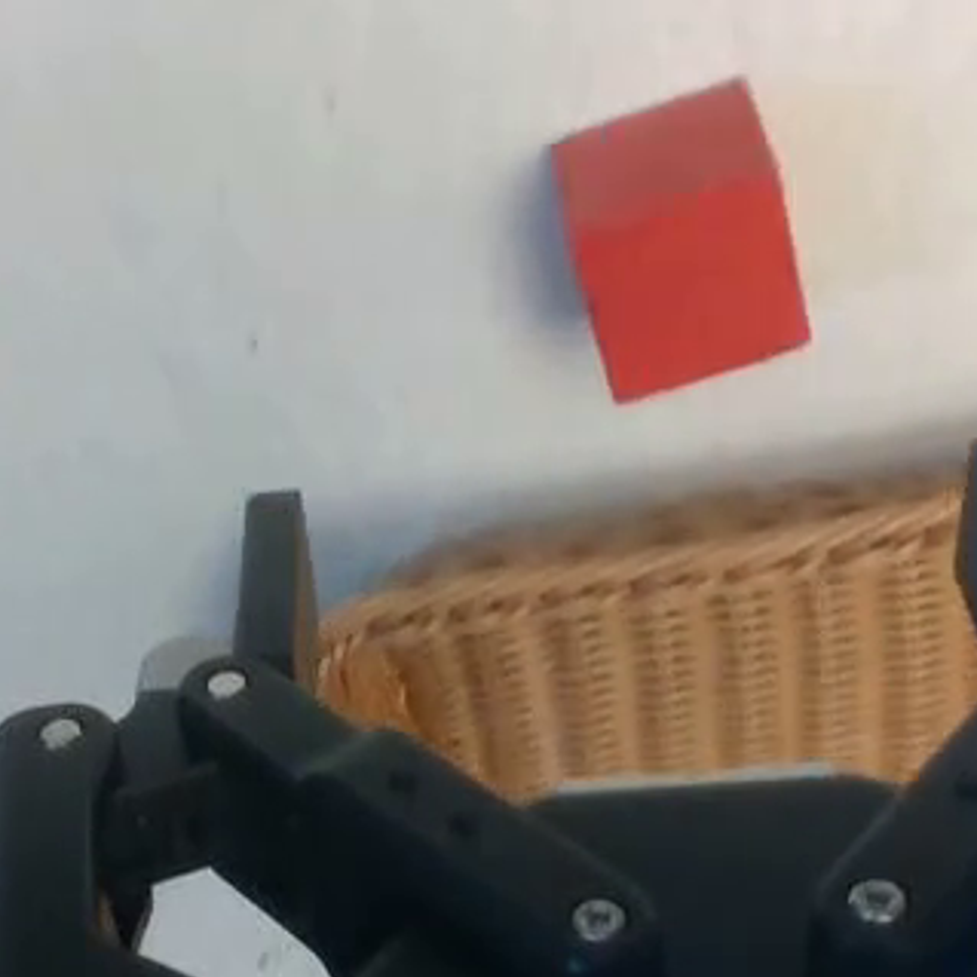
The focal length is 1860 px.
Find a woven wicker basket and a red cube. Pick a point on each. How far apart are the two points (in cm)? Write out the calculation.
Woven wicker basket: at (748, 626), depth ≈ 55.3 cm
Red cube: at (672, 197), depth ≈ 42.8 cm
Gap in the image plane ≈ 9.8 cm
Depth gap = 55.3 − 42.8 = 12.5 cm
Distance = √(gap in the image plane² + depth gap²) = √(9.8² + 12.5²) = 15.9 cm
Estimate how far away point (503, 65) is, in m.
0.451
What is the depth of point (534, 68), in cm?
45.2
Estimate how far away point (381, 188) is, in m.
0.472
